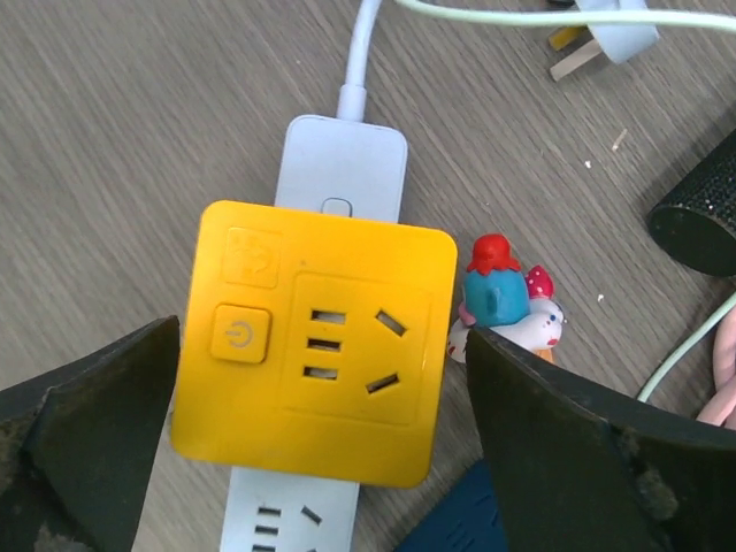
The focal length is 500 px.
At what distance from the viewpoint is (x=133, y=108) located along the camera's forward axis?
194 millimetres

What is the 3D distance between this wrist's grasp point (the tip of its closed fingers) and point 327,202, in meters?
0.049

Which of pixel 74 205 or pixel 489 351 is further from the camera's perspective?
pixel 74 205

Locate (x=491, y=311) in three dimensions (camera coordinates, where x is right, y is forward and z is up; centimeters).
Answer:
(4.1, 16.9, -1.2)

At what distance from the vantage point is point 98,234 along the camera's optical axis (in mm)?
189

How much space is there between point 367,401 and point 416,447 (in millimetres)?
15

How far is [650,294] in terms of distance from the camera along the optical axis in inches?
8.44

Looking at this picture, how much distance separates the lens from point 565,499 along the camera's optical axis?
0.288ft

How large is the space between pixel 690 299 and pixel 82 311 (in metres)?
0.248

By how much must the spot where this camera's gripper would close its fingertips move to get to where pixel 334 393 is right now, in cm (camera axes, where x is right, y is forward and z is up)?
(0.7, -3.9, -0.9)

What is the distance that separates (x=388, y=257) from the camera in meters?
0.113

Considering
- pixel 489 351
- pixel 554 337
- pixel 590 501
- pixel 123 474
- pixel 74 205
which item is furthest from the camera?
pixel 74 205

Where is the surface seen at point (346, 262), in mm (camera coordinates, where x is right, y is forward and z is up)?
(-5, 112, 3)

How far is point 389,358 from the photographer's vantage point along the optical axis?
11.2cm

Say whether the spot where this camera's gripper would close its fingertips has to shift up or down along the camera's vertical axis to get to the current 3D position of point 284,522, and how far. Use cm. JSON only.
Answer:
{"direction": "down", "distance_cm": 6.5}

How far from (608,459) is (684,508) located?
1.4 centimetres

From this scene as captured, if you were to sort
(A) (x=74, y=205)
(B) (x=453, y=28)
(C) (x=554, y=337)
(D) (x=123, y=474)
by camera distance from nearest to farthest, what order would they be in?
(D) (x=123, y=474) → (C) (x=554, y=337) → (A) (x=74, y=205) → (B) (x=453, y=28)

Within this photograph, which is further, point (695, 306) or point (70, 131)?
point (695, 306)

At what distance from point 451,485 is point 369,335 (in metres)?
0.117

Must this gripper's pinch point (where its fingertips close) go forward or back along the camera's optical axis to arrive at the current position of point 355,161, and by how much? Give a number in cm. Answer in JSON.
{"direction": "forward", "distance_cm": 2.7}

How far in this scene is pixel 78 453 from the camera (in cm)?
8.7

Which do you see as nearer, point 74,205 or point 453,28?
point 74,205

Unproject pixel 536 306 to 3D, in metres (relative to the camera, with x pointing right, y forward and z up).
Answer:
(0.059, 0.179, -0.011)

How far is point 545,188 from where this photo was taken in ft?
0.696

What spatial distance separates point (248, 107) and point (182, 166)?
36 millimetres

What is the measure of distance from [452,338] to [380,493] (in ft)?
0.232

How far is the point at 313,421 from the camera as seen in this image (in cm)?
10.9
